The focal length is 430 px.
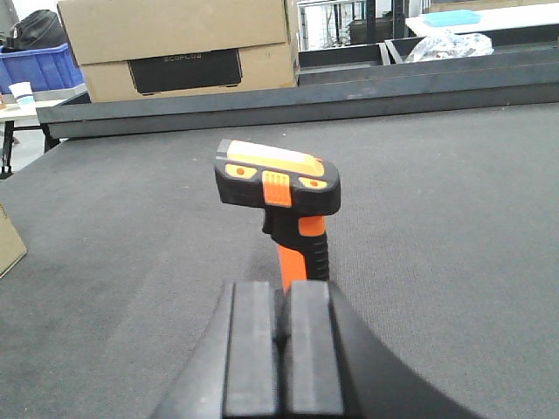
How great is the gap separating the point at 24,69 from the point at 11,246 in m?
1.363

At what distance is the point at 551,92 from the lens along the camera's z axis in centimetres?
85.2

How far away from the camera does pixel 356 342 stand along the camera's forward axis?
0.297ft

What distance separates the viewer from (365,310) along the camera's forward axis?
0.426m

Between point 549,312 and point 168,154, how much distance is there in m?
0.706

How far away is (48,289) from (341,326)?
0.527m

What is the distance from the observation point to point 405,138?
79.5cm

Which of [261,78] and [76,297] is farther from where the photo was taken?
[261,78]

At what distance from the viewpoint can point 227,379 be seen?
0.260ft

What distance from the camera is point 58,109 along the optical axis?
101.5cm

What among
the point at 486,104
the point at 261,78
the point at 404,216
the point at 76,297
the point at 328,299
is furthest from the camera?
the point at 261,78

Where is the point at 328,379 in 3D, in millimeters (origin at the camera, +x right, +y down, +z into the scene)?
(9, 34, 81)

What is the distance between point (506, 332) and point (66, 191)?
72.1 centimetres

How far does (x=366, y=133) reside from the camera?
0.847 meters

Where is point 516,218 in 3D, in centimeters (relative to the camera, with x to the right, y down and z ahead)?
(29.0, 2.6, 53.2)

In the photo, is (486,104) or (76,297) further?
(486,104)

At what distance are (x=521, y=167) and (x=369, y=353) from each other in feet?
2.161

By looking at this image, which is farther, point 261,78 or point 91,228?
point 261,78

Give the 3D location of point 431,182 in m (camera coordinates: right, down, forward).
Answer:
(0.226, -0.023, 0.640)

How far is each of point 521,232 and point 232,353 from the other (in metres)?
0.511

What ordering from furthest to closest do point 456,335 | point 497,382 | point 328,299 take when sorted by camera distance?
point 456,335
point 497,382
point 328,299

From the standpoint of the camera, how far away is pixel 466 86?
0.866m

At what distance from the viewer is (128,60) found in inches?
37.92
